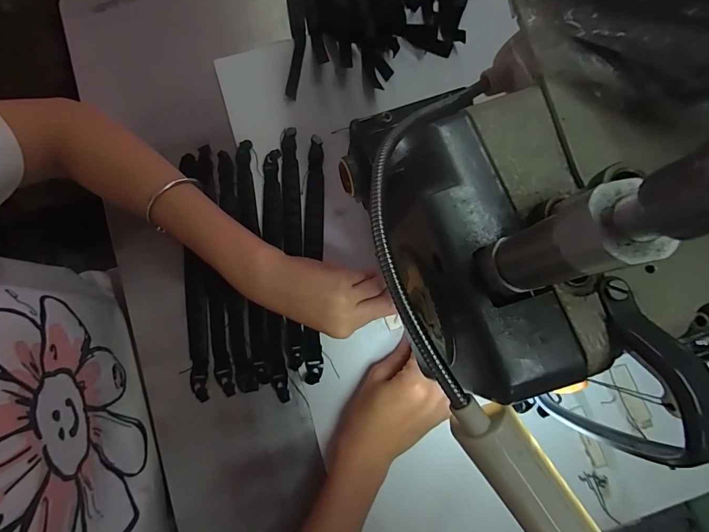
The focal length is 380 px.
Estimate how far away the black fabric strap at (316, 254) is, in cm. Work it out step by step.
Opposite edges: (315, 135), (312, 384)
Real span ≈ 23.8 cm
Apparent span = √((315 - 312)² + (384 - 135)²) = 249 px
Depth = focal length × real span / apparent span = 380 × 23.8 / 249 = 36.3 cm
